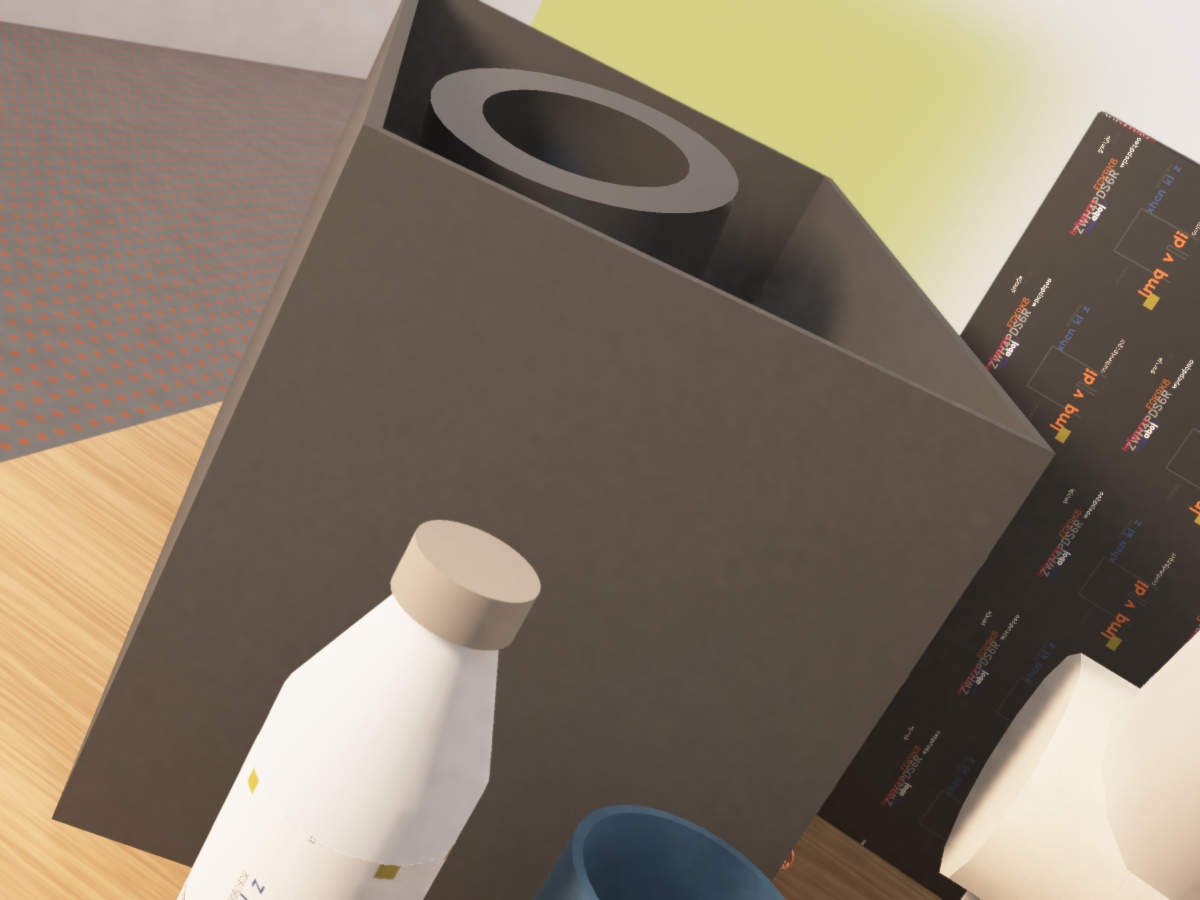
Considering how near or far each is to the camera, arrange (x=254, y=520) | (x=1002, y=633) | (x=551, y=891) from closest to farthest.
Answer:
(x=551, y=891) → (x=254, y=520) → (x=1002, y=633)

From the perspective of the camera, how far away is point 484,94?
0.56m

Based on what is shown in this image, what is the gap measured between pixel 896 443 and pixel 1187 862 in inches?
5.54

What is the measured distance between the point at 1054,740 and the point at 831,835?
218 millimetres

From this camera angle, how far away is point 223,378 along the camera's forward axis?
2461 millimetres

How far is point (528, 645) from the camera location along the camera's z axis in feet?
1.42

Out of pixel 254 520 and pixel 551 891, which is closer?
pixel 551 891

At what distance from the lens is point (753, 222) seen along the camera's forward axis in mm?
695

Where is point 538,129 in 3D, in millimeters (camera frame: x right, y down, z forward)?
(-23, -120, 588)

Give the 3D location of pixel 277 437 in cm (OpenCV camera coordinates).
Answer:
(-8.3, -0.3, 40.4)

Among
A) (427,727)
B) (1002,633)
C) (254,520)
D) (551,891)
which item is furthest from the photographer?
(1002,633)

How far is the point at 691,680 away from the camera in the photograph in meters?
0.44

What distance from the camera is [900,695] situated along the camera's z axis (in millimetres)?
638

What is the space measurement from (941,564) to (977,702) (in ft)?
0.71

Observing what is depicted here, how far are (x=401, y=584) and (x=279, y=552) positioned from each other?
0.298 feet

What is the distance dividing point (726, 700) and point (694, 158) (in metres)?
0.21

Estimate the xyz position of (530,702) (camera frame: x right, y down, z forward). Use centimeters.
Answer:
(-1.9, 7.1, 44.1)

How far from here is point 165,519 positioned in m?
0.62

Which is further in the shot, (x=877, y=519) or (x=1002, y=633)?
(x=1002, y=633)

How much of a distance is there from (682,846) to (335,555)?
0.398 ft

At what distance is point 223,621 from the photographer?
425mm

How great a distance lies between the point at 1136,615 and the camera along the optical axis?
0.60 m
